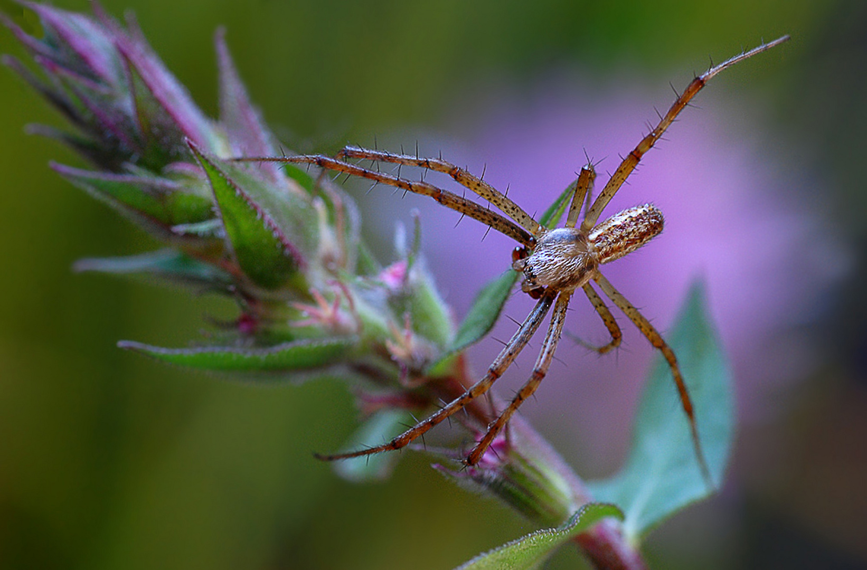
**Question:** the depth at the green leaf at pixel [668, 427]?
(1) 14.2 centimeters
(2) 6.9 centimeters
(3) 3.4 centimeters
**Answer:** 3

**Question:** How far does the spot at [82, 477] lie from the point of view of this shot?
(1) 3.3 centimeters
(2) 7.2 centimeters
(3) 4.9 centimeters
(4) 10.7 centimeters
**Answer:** 3

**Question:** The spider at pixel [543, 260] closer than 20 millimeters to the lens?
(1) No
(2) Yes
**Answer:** 1

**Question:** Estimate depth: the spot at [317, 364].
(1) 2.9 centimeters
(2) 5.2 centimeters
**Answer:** 1

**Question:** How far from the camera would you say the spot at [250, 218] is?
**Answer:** 2.8 centimeters

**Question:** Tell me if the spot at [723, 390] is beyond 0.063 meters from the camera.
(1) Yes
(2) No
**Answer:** 2

